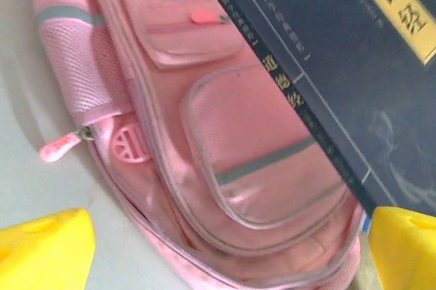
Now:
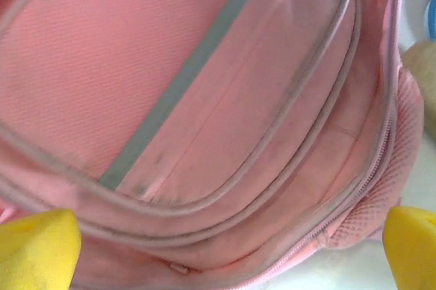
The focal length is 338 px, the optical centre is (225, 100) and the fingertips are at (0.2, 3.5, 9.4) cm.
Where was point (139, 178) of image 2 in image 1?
[233, 188]
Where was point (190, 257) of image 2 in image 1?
[213, 259]
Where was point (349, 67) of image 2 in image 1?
[335, 212]
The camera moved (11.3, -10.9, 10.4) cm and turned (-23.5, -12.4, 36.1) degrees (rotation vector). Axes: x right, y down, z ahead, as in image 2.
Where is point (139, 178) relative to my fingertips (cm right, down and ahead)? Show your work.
Same point in image 1: (233, 188)
Lens distortion: small
With the camera's turn undone = (233, 188) rotated by (23.5, 12.4, -36.1) degrees = (312, 11)
Parallax in x = 312 - 139 = 173 px
Pixels from centre = 312 - 225 = 87 px
Depth = (focal length · move right - pixels from centre · move ahead) / parallax = (338 · 11.3 - 87 · 10.4) / 173 = (3819.4 - 904.8) / 173 = 2914.6 / 173 = 16.8 cm
Right of the camera = (x - centre x) · depth / focal length = (139 - 225) · 16.8 / 338 = -4.3 cm
Down from the camera = (y - centre y) · depth / focal length = (178 - 100) · 16.8 / 338 = 3.9 cm
Offset = (right, down, depth) - fingertips = (-4.3, 3.9, 16.8) - (0.2, 3.5, 9.4) = (-4.5, 0.4, 7.4) cm
Is that point where the fingertips would close? no
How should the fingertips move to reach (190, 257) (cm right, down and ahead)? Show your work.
Same point in image 1: (213, 259)
Lens distortion: small
With the camera's turn undone = (213, 259) rotated by (23.5, 12.4, -36.1) degrees = (331, 77)
Parallax in y = 77 - 257 = -180 px
Pixels from centre = 77 - 100 = -23 px
Depth = (focal length · move down - pixels from centre · move ahead) / parallax = (338 · (-10.9) - (-23) · 10.4) / (-180) = (-3684.2 - (-239.2)) / (-180) = -3445 / (-180) = 19.1 cm
Right of the camera = (x - centre x) · depth / focal length = (190 - 225) · 19.1 / 338 = -2.0 cm
Down from the camera = (y - centre y) · depth / focal length = (257 - 100) · 19.1 / 338 = 8.9 cm
Offset = (right, down, depth) - fingertips = (-2.0, 8.9, 19.1) - (0.2, 3.5, 9.4) = (-2.2, 5.4, 9.7) cm
Is that point where the fingertips would close? no
